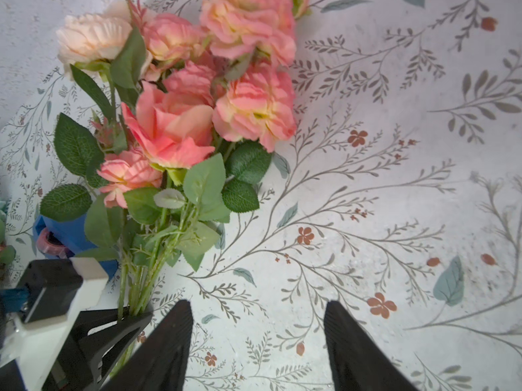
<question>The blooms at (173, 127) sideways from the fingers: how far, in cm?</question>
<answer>Left by 6.3 centimeters</answer>
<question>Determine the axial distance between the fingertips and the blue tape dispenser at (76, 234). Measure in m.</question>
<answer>0.167 meters</answer>
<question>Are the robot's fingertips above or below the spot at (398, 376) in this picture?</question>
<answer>Above</answer>
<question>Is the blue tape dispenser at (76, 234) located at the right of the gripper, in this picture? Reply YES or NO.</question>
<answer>NO</answer>
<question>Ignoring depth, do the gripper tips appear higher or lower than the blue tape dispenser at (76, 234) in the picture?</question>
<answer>Lower</answer>
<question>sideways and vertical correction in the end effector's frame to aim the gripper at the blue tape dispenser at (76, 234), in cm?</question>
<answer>Left by 23.6 centimeters and down by 9.0 centimeters</answer>
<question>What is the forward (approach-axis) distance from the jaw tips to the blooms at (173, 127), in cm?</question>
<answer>9.9 centimeters</answer>
